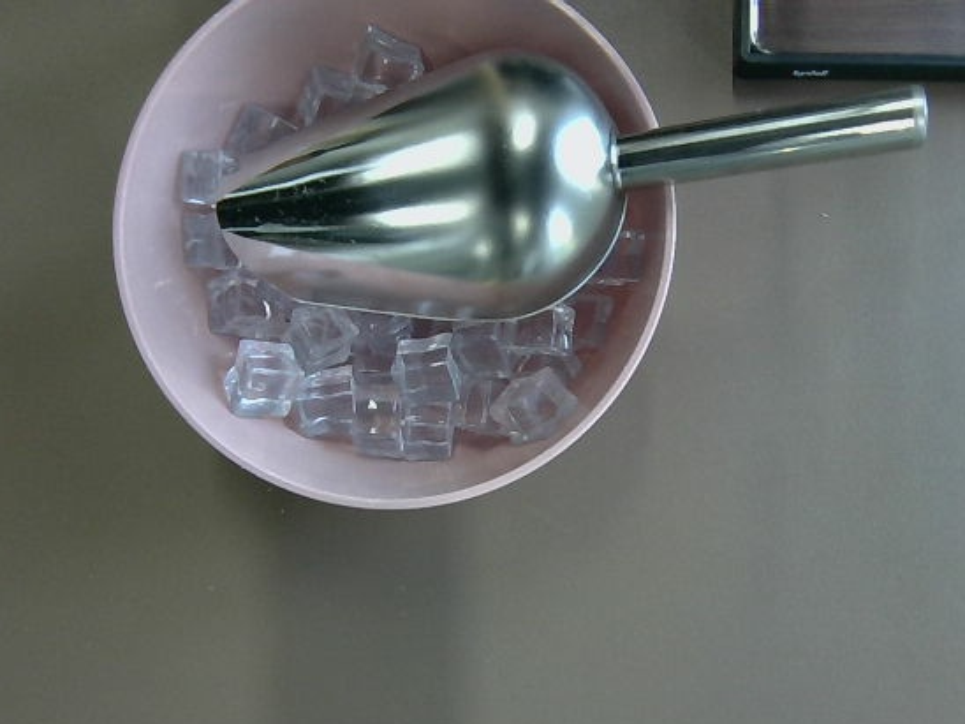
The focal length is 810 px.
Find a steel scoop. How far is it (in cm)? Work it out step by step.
Location: (460, 194)
Opposite edges: (527, 55), (610, 249)
Size in the image = √((610 − 527)² + (249 − 55)²) = 211 px
Actual size ≈ 7.1 cm
Distance from the camera = focal length × actual size ÷ size in the image = 810 × 7.1 ÷ 211 = 27.3 cm
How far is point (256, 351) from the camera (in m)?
0.32
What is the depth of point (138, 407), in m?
0.39
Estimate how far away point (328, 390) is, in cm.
32.9
